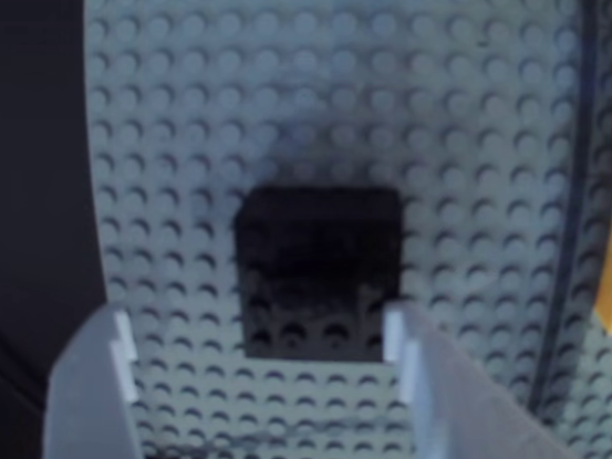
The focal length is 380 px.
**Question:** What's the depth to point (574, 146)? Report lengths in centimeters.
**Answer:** 13.8 cm

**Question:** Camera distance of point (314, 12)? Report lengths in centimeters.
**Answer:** 12.2 cm

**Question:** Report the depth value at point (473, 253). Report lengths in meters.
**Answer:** 0.143 m

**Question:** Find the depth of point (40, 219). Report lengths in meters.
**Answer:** 0.139 m

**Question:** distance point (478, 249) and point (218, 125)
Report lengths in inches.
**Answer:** 3.9 in

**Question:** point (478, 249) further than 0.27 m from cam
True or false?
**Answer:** False

